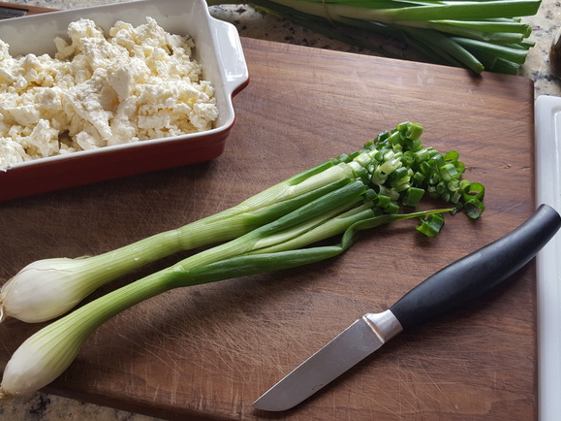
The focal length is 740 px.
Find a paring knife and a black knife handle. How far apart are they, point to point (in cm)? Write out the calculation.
Paring knife: at (418, 309), depth ≈ 39.0 cm
Black knife handle: at (477, 271), depth ≈ 39.9 cm
Gap in the image plane ≈ 3.9 cm
Depth gap = 39.9 − 39.0 = 0.9 cm
Total distance = √(gap in the image plane² + depth gap²) = √(3.9² + 0.9²) = 4.0 cm
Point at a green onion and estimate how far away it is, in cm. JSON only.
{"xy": [100, 309], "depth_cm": 38.3}
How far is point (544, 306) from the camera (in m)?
0.43
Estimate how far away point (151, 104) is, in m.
0.42
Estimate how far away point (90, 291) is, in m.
0.40
